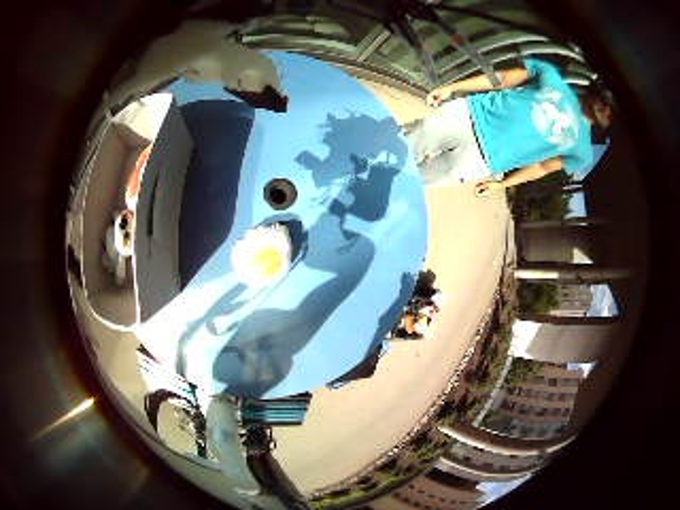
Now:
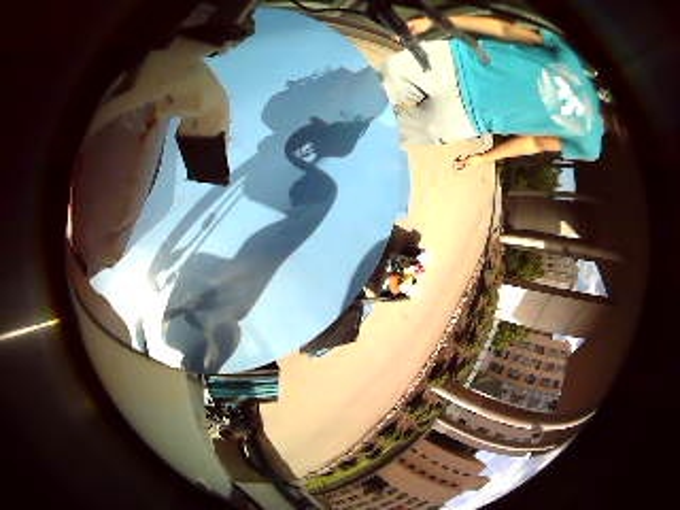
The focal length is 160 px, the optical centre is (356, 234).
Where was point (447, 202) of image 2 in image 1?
[461, 241]
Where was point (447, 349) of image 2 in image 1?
[457, 388]
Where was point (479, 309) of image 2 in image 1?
[492, 347]
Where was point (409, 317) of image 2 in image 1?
[421, 355]
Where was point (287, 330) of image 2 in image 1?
[326, 366]
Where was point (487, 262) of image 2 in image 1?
[501, 298]
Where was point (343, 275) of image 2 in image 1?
[374, 322]
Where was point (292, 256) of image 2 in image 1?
[337, 307]
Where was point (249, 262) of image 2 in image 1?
[300, 312]
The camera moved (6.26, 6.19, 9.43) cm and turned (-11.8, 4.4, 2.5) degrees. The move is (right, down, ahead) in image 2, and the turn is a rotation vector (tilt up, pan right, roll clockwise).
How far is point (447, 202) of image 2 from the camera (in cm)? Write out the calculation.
Same point in image 1: (461, 241)
Lens distortion: too large to triangulate
Estimated depth ≈ 236.3 cm
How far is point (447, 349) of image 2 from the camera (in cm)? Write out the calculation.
Same point in image 1: (457, 388)
Lens distortion: too large to triangulate
Estimated depth ≈ 342.2 cm
